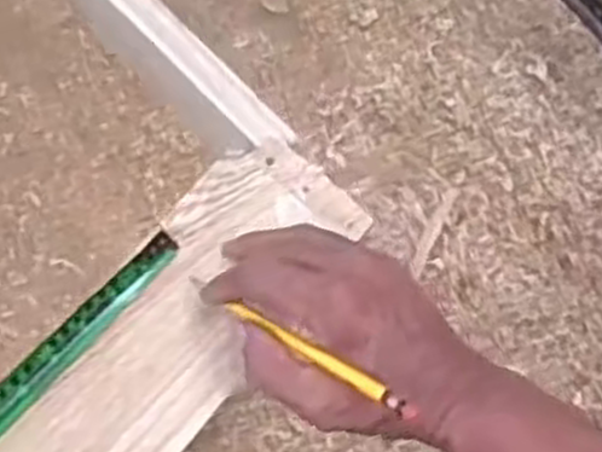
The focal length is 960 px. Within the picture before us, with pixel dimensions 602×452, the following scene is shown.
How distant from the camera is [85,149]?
1400mm

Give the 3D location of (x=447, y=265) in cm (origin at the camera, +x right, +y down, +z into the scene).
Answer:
(20.3, 5.2, 138.0)

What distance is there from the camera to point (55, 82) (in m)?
1.402

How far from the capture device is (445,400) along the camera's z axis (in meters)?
0.507

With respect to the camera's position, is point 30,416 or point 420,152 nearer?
point 30,416

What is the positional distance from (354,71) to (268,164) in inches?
34.68

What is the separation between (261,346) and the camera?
536mm

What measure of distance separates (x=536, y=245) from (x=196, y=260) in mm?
873

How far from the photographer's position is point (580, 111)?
1.422 m

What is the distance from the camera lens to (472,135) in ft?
4.684

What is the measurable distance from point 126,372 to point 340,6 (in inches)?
40.47

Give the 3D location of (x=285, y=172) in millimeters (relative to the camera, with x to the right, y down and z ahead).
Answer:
(-10, -36, 638)

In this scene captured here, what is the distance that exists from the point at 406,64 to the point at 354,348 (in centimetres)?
104.0

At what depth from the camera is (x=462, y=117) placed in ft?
4.731

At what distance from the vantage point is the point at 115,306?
58.5 cm

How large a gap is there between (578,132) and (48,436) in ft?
3.380

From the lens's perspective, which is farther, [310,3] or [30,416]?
[310,3]

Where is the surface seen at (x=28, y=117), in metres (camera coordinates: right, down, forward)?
(-0.407, -0.160, 1.399)

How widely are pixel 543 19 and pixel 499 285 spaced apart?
0.413 metres

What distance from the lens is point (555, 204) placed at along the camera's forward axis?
1.367 m
